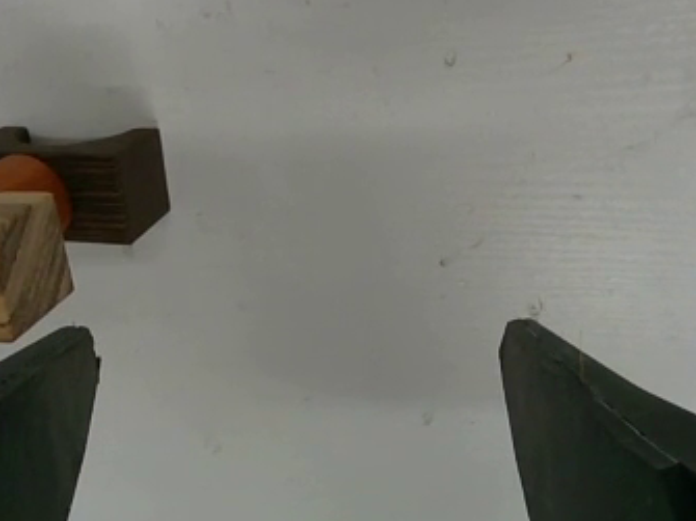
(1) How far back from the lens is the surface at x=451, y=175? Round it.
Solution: Roughly 25 cm
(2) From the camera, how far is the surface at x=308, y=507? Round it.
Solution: Roughly 32 cm
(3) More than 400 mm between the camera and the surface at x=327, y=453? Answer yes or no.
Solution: No
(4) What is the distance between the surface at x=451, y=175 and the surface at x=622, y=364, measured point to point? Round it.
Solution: Roughly 8 cm
